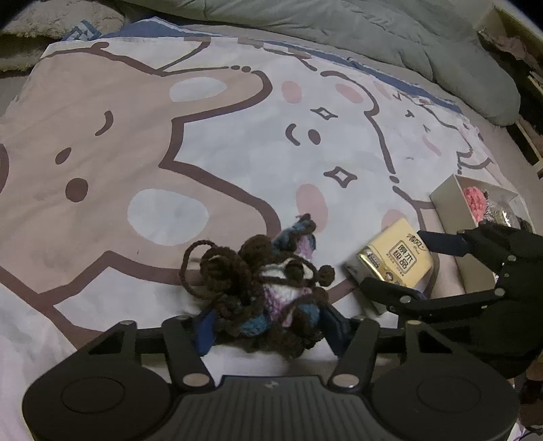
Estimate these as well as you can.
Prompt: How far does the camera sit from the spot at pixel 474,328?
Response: 9.2 cm

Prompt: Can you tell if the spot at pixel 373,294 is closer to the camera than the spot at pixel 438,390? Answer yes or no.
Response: No

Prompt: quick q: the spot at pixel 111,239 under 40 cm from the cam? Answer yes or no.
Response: Yes

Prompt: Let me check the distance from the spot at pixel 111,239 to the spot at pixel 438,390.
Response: 20.4 cm

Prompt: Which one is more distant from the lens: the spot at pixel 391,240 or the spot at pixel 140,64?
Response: The spot at pixel 140,64

